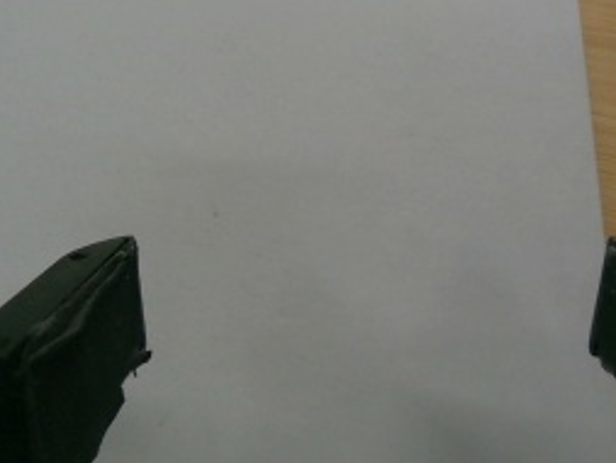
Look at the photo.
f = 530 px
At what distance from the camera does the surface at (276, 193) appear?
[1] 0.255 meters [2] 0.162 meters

[2] 0.162 meters

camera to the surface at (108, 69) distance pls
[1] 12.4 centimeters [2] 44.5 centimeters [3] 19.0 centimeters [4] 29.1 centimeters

[3] 19.0 centimeters

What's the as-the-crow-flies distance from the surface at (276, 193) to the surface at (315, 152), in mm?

21 millimeters.

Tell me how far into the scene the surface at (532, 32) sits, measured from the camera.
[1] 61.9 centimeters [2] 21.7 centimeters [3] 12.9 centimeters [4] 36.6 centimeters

[2] 21.7 centimeters

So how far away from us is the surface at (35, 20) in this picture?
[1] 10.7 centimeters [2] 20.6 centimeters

[2] 20.6 centimeters

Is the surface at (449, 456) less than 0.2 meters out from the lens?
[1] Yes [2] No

[1] Yes

